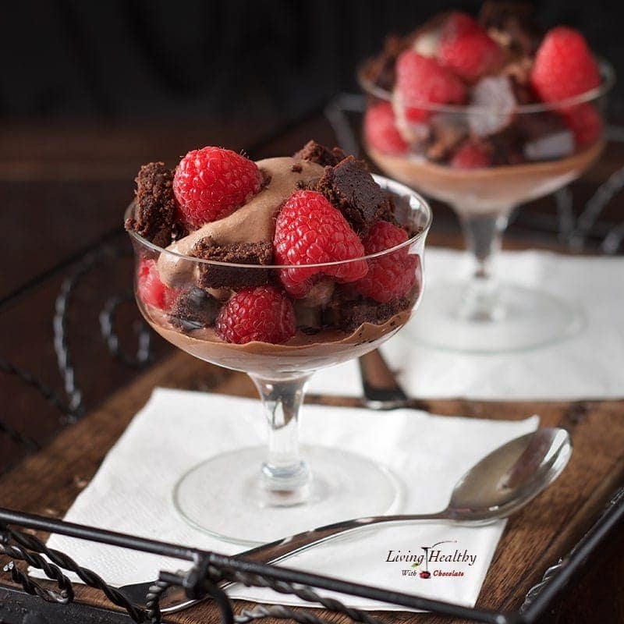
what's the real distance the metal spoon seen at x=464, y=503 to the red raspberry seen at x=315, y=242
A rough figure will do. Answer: About 10 cm
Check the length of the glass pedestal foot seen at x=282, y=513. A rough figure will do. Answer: About 7 cm
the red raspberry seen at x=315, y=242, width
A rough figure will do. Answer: About 3 cm
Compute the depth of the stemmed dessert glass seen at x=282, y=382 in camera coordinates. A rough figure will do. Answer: About 51 cm
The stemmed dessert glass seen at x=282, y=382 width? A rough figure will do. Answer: About 9 cm
